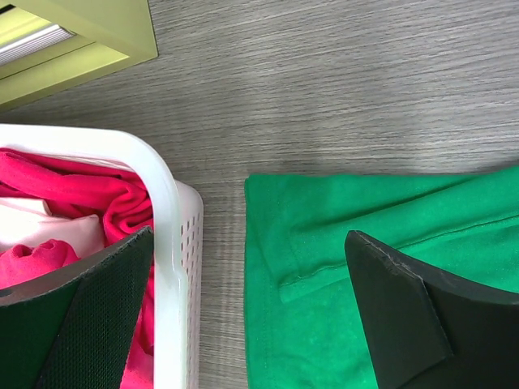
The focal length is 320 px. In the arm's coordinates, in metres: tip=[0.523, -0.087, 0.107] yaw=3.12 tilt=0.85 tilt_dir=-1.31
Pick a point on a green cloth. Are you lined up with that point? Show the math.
Green cloth: at (455, 222)
Going straight down, the gripper lands at: (287, 214)
Offset right in the image ≈ 0.105 m
Offset up in the image ≈ -0.001 m
Image right, in the arm's axes = (cos(yaw), sin(yaw)) = (cos(3.12), sin(3.12)) = (-1.000, 0.022)
Image up, in the arm's axes = (-sin(yaw), cos(yaw)) = (-0.022, -1.000)
Move = offset right · image right + offset up · image up = 0.105 · (-1.000, 0.022) + (-0.001) · (-0.022, -1.000) = (-0.105, 0.003) m
New position = tip + move = (0.523, -0.087) + (-0.105, 0.003) = (0.418, -0.084) m
Distance to move = √((-0.105)² + 0.003²) = 0.105 m
Lined up (within 0.02 m)? 0.105 ≥ 0.02, so no
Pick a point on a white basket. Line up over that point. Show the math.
White basket: at (177, 206)
Going straight down, the gripper lands at: (287, 214)
Offset right in the image ≈ -0.030 m
Offset up in the image ≈ 0.014 m
Image right, in the arm's axes = (cos(yaw), sin(yaw)) = (cos(3.12), sin(3.12)) = (-1.000, 0.022)
Image up, in the arm's axes = (-sin(yaw), cos(yaw)) = (-0.022, -1.000)
Move = offset right · image right + offset up · image up = -0.030 · (-1.000, 0.022) + 0.014 · (-0.022, -1.000) = (0.030, -0.015) m
New position = tip + move = (0.523, -0.087) + (0.030, -0.015) = (0.553, -0.102) m
Distance to move = √(0.030² + (-0.015)²) = 0.034 m
Lined up before moving (within 0.02 m)? 0.034 ≥ 0.02, so no
